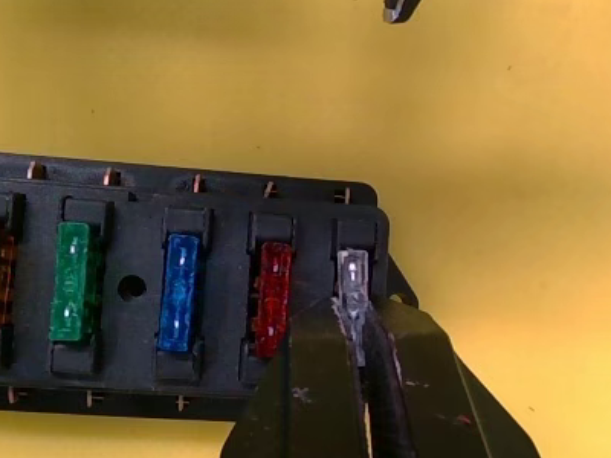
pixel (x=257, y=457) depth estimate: 6.2 cm.
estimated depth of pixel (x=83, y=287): 10.0 cm.
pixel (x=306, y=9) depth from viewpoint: 14.1 cm.
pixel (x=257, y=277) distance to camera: 10.9 cm.
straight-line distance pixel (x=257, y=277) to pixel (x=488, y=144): 6.8 cm.
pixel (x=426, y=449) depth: 6.1 cm.
